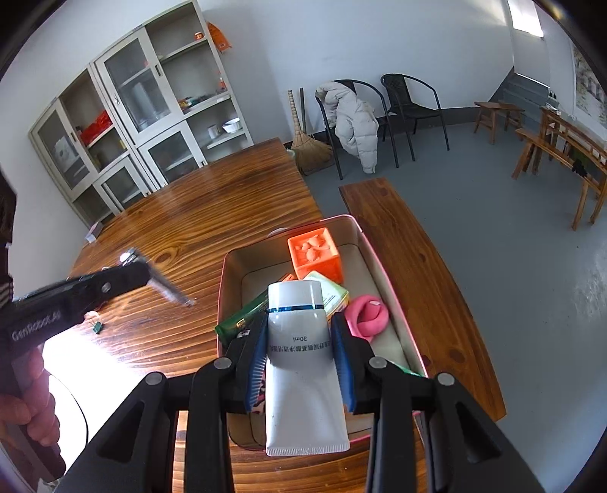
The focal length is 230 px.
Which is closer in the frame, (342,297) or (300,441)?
(300,441)

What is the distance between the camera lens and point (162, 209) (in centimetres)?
61.4

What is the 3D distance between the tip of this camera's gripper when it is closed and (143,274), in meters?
0.113

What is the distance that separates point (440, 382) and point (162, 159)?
1.959 metres

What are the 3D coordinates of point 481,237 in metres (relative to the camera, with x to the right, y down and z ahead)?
(1.121, -0.129, 1.096)

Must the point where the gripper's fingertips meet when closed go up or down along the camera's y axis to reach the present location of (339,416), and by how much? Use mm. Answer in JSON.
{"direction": "down", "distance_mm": 40}

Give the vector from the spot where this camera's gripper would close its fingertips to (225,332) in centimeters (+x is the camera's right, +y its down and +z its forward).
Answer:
(-7.6, 3.9, 9.6)

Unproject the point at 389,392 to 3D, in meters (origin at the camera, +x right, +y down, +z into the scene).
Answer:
(0.029, 0.043, 0.062)

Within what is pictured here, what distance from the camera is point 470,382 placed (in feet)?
1.228

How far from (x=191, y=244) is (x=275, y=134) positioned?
1.808m

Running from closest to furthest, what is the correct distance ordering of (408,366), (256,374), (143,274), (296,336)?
1. (256,374)
2. (296,336)
3. (143,274)
4. (408,366)

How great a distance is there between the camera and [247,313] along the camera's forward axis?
24.7cm

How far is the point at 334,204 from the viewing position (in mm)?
1596

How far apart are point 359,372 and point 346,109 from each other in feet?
5.948

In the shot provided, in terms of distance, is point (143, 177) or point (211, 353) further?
point (143, 177)

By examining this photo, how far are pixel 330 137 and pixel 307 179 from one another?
415 millimetres

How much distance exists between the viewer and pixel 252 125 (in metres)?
1.773

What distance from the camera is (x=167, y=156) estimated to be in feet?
4.898

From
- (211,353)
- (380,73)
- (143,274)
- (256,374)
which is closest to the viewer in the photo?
(256,374)

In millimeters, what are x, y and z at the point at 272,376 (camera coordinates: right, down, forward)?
(-12, 56, 101)

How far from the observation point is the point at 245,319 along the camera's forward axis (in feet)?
0.792

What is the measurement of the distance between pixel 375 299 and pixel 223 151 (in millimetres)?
1844

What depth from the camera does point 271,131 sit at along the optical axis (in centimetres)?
185.5

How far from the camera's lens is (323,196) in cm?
169.4

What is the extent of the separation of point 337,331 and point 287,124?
213.9 cm

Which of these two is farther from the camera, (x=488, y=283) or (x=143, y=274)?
(x=488, y=283)

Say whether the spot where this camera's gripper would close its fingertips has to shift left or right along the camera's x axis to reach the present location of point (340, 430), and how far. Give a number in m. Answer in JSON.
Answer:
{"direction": "right", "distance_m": 0.020}
